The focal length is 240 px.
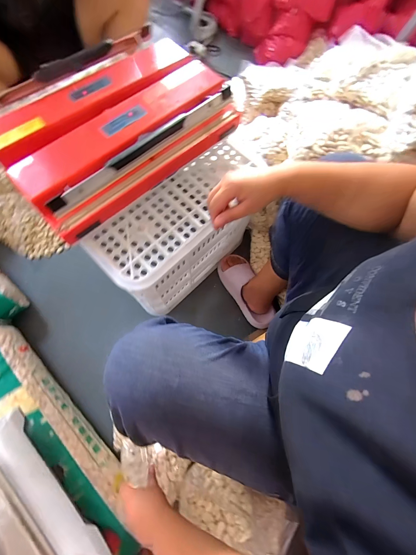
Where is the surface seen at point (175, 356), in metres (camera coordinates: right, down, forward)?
(-0.041, 0.097, 0.298)

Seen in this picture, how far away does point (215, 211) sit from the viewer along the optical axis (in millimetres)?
349

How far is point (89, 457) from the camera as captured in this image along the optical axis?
55.6 cm

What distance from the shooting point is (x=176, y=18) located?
119.1cm

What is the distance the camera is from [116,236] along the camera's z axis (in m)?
0.472

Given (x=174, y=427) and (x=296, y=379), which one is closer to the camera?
(x=296, y=379)

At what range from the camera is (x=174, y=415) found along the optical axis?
27.9cm

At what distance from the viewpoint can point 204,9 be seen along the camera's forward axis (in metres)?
1.154

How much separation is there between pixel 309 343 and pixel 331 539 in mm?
130

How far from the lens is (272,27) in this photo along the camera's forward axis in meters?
1.014

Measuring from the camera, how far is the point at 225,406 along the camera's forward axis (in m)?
0.299

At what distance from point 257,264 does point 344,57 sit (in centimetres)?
57.2

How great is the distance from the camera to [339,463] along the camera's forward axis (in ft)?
0.547

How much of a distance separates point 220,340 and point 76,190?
33.1cm

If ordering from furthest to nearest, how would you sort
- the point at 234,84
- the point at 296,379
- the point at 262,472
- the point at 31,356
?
the point at 234,84, the point at 31,356, the point at 262,472, the point at 296,379

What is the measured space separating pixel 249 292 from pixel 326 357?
1.555 feet

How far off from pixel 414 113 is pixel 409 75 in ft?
0.449

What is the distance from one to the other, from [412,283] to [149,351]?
0.889ft

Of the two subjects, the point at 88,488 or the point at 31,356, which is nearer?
the point at 88,488

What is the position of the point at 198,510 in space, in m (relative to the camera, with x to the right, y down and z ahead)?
(-0.021, 0.499, 0.535)

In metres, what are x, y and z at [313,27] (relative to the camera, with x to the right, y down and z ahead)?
(0.477, -1.137, 1.071)

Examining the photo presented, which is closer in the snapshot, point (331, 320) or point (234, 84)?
point (331, 320)

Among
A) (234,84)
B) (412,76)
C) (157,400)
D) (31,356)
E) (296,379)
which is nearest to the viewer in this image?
(296,379)
